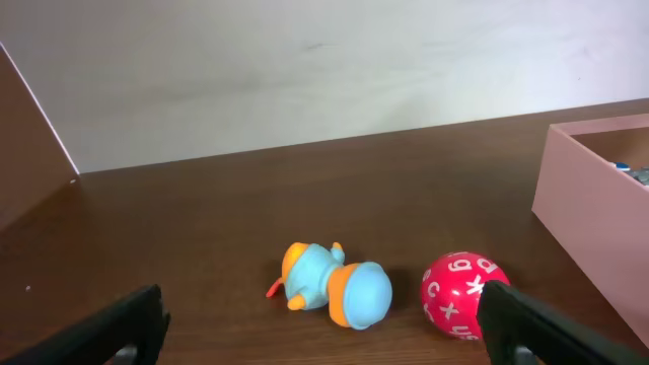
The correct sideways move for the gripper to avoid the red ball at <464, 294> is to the left.
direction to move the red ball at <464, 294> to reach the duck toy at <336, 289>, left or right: left
